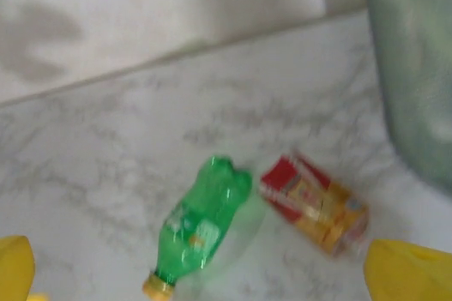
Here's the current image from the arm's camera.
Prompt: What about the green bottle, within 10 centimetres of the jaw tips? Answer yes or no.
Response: no

